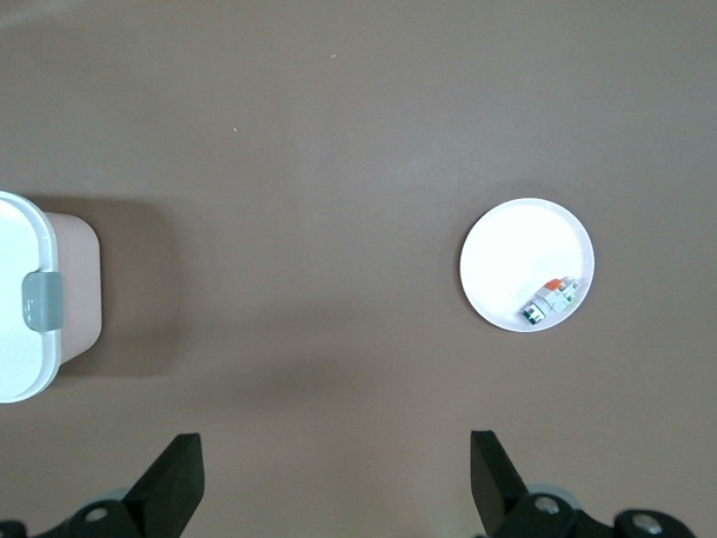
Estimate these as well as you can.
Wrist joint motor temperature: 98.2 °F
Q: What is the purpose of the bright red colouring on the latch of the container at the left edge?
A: The latch is greyish blue, not red.
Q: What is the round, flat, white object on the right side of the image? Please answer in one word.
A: Plate
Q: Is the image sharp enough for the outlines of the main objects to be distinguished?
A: Yes, the outlines of the main objects are clearly distinguishable.
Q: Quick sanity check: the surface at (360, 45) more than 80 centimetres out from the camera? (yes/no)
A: No
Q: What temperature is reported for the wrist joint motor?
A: The reported wrist joint motor temperature is 98.2 °F.
